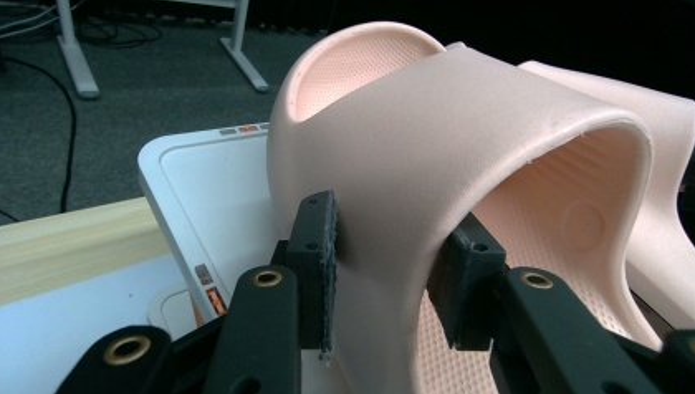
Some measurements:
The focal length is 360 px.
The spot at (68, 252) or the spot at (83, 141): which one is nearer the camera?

the spot at (68, 252)

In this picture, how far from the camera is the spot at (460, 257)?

76 millimetres

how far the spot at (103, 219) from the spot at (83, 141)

1118 millimetres

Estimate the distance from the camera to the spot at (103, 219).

356 millimetres

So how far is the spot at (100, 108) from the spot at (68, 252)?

1307 millimetres

